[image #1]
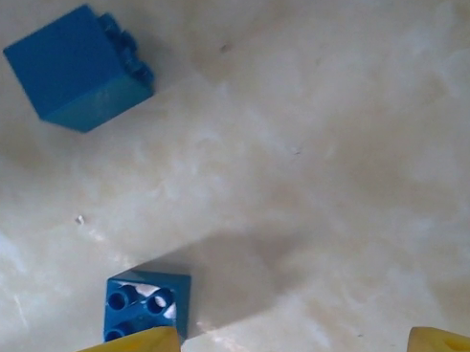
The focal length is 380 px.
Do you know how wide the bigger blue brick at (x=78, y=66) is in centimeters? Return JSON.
{"answer_cm": 4.9}
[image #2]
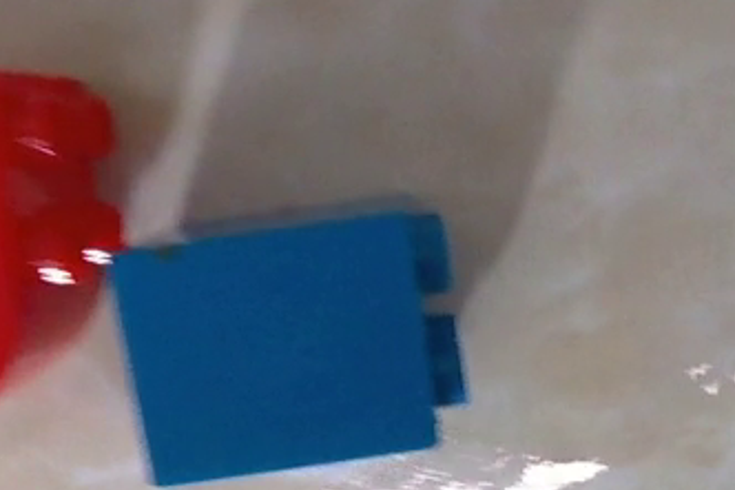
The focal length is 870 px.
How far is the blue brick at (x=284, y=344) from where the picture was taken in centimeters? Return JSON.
{"answer_cm": 11.2}
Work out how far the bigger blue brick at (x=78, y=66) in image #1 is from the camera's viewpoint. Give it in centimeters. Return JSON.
{"answer_cm": 14.6}
